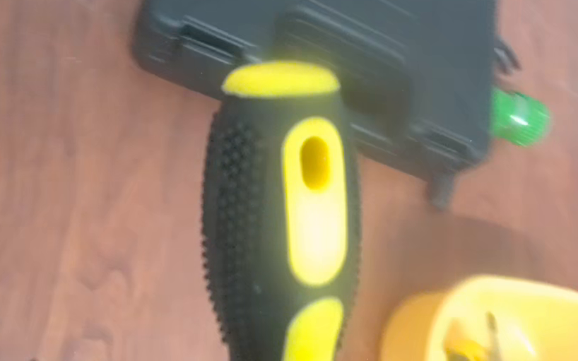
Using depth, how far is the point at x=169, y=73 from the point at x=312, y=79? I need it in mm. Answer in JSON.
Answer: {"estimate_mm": 232}
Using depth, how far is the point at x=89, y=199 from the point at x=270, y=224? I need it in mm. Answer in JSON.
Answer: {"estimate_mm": 233}
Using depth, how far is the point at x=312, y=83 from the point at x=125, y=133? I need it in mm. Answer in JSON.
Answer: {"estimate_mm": 239}
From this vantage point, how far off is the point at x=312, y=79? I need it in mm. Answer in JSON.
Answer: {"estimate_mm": 61}
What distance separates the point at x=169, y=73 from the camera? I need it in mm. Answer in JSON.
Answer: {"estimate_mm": 276}
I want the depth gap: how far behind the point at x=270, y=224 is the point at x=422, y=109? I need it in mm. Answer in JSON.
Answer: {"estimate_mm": 230}
